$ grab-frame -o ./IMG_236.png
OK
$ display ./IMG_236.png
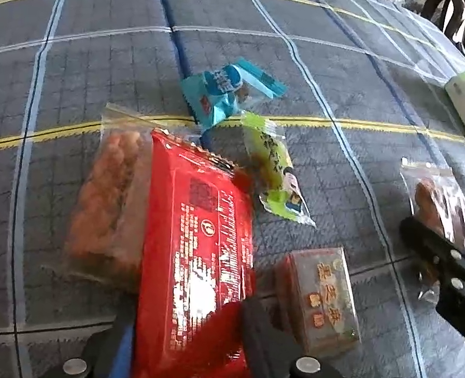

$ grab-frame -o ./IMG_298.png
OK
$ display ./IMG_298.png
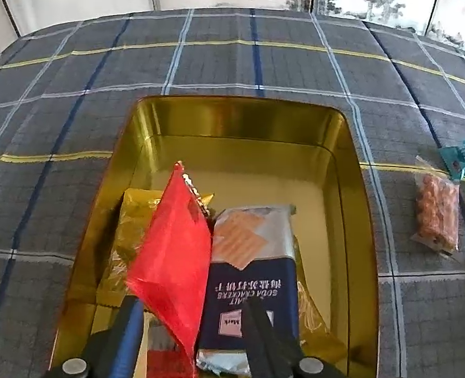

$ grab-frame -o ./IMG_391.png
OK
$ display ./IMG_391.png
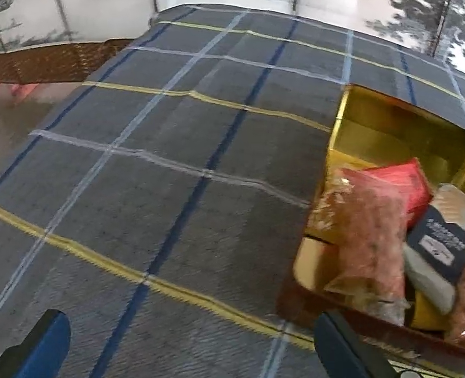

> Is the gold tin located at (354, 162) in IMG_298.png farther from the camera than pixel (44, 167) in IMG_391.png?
No.
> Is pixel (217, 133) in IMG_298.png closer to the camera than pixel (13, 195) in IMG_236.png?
No.
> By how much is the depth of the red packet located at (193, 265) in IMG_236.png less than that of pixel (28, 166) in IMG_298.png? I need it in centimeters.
16.4 centimeters.
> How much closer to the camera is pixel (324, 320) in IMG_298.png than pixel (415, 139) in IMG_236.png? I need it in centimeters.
5.6 centimeters.
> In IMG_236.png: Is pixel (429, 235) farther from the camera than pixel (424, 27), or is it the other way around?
Pixel (424, 27).
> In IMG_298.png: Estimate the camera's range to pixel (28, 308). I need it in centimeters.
19.1 centimeters.
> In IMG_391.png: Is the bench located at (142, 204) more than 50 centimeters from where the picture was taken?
No.
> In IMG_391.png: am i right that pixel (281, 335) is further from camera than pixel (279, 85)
No.
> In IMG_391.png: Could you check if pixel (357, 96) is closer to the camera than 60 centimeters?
Yes.
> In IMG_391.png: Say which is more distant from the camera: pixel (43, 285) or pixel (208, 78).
Pixel (208, 78).
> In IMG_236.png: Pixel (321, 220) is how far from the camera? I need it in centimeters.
17.7 centimeters.
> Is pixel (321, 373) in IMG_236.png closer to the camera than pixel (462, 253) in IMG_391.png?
Yes.
